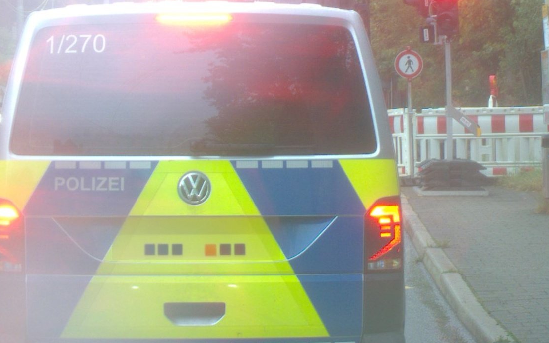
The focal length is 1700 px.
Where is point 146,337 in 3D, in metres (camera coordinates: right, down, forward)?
(-0.52, 0.68, 6.98)

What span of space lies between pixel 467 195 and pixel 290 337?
15.4 m

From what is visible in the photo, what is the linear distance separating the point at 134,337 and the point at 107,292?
217 mm

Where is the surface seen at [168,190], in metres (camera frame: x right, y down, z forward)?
(-0.44, 0.08, 6.99)

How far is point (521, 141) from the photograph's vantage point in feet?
79.4

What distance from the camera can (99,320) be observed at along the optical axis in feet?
22.9

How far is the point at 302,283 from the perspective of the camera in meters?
7.01

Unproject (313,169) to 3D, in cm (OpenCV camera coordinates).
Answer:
(16, -1, 701)

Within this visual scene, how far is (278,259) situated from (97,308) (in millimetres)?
768

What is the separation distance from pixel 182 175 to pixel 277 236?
47cm

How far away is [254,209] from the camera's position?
6.99 m

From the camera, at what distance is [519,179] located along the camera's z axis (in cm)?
2387

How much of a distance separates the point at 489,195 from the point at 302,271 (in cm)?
1540

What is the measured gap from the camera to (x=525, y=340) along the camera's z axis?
34.1 ft

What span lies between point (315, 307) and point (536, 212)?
12981 mm

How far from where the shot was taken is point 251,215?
22.9 ft

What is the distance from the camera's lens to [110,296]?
22.9 feet

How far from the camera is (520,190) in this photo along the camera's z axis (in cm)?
2358
